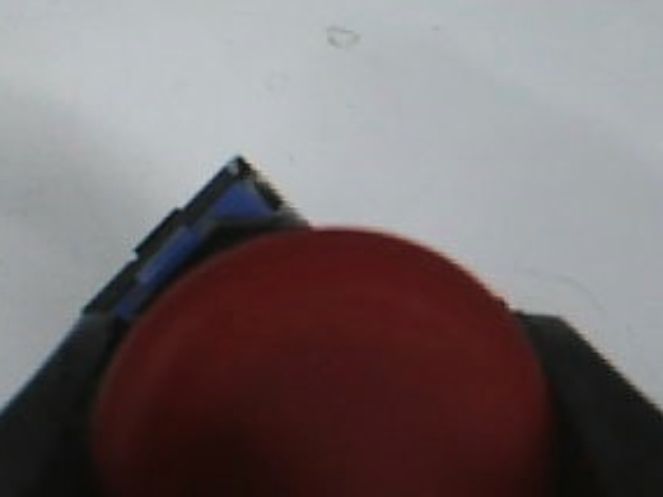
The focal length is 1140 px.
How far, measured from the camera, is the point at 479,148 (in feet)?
1.083

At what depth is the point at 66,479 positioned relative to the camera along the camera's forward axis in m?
0.092

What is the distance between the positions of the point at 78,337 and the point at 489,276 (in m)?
0.224

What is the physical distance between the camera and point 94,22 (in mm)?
313

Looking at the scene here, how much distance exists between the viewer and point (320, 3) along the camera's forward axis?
0.324m

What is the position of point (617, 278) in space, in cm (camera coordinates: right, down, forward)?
(8.2, 0.8, 33.5)

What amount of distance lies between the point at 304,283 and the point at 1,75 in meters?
0.231

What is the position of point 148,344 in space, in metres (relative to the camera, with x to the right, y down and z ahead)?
(-0.016, 0.008, 0.100)

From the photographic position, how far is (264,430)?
3.77 inches

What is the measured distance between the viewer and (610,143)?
0.336m

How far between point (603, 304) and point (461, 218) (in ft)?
0.158

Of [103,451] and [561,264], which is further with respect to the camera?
[561,264]

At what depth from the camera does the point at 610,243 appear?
1.099 feet

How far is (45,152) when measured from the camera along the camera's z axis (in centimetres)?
30.9

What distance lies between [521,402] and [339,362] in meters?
0.016

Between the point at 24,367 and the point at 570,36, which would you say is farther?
the point at 570,36

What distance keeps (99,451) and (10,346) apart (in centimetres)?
21.9

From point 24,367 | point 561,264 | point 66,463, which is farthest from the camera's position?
point 561,264

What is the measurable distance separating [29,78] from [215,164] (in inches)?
2.21

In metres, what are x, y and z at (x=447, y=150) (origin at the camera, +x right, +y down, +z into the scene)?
(0.033, -0.028, 0.329)

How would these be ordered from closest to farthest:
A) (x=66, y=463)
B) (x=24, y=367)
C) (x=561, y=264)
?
(x=66, y=463)
(x=24, y=367)
(x=561, y=264)

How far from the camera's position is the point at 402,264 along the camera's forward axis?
10.3 cm

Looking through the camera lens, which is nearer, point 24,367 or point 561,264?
point 24,367
